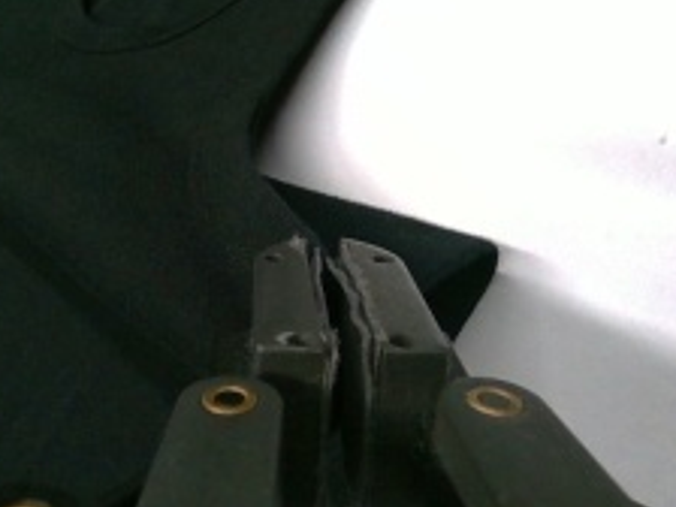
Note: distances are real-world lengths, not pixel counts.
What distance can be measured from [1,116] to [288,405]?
9.22 inches

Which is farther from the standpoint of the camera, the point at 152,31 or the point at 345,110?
the point at 152,31

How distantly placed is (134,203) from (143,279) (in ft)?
0.098

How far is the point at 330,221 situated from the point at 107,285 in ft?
0.235

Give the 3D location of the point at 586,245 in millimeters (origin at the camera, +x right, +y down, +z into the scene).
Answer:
(53, -2, 148)

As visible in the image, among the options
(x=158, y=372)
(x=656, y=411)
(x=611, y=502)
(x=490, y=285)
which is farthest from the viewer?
(x=158, y=372)

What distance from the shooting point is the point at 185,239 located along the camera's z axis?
184 mm

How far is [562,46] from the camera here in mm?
174

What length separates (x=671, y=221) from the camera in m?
0.143

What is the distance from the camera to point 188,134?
8.25 inches

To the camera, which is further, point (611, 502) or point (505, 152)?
point (505, 152)

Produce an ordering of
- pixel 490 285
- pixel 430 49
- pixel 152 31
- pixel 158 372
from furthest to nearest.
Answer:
pixel 152 31 > pixel 430 49 > pixel 158 372 > pixel 490 285

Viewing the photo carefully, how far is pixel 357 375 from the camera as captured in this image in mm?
82

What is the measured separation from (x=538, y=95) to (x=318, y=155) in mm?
60

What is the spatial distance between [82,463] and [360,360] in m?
0.119

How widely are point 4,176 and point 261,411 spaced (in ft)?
0.681

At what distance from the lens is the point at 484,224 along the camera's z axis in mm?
160

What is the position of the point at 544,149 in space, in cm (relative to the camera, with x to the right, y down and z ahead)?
(4.8, -2.5, 16.3)

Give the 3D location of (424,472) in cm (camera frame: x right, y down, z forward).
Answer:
(0.9, 2.3, 7.2)

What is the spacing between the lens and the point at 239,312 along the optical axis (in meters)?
0.162

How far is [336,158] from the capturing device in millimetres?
187

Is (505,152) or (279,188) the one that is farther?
(279,188)

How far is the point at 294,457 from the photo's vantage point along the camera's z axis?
0.077 meters
